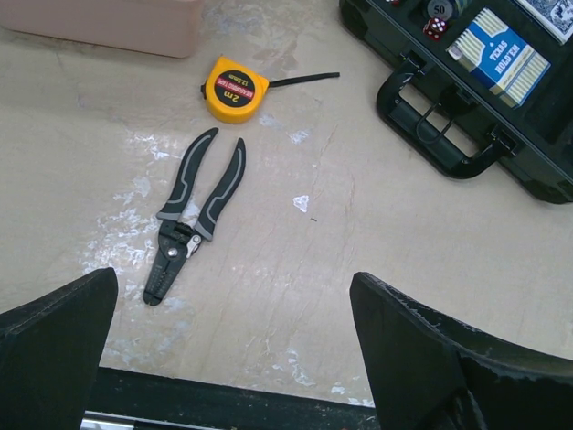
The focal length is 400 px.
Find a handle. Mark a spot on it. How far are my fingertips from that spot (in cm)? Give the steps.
Where the fingertips would meet: at (233, 277), depth ~ 14.8 cm
Handle: at (217, 201), depth ~ 37.1 cm
Forward = object depth - fingertip depth = 37.1 - 14.8 = 22.3 cm
Right of the fingertips ~ -2.6 cm
Down from the fingertips ~ -3.4 cm
Straight-line distance = sqrt(forward**2 + right**2 + down**2) = sqrt(22.3**2 + (-2.6)**2 + (-3.4)**2) = 22.7 cm
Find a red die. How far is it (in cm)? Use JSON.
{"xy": [434, 27], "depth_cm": 40.5}
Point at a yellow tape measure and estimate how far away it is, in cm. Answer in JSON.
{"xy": [235, 87], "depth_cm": 38.6}
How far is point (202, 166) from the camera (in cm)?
38.6
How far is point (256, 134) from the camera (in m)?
0.40
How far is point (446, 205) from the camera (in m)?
0.42
